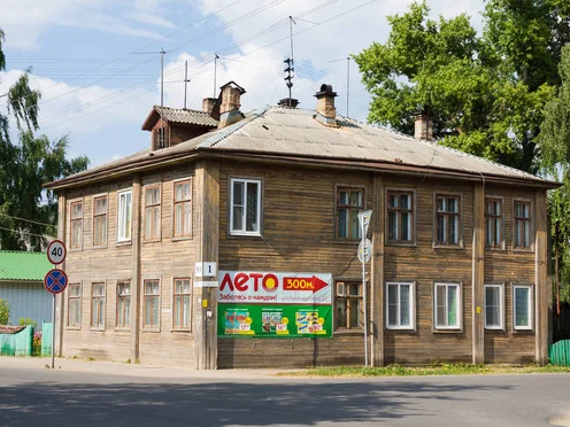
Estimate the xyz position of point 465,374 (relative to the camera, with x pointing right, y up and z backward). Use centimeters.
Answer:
(521, -464, -2810)

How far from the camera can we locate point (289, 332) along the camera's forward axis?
3024 centimetres

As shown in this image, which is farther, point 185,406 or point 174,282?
point 174,282

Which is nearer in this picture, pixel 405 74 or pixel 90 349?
pixel 90 349

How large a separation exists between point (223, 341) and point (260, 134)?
7.09 m

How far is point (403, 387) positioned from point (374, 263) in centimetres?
1102

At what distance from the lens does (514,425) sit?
14.0 metres

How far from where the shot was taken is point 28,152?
2383 inches

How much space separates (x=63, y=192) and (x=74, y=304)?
4.56m

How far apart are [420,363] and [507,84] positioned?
19389 mm

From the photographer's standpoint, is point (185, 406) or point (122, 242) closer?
point (185, 406)

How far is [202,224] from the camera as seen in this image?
1151 inches

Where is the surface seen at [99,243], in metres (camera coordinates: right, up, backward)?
(-6.73, -1.10, -35.74)

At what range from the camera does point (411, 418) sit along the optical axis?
14.6 metres

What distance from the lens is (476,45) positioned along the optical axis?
2032 inches

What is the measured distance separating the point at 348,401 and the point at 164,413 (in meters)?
4.01

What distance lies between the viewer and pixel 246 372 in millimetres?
27942

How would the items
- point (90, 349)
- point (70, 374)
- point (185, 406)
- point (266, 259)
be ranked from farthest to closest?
point (90, 349) → point (266, 259) → point (70, 374) → point (185, 406)

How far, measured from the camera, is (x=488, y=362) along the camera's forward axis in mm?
33992

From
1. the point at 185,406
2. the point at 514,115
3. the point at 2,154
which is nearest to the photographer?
the point at 185,406

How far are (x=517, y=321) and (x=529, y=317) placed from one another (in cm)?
61

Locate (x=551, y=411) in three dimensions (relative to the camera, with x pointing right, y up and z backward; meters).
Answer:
(4.53, -3.38, -16.61)

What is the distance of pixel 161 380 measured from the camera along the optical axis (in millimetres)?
23204
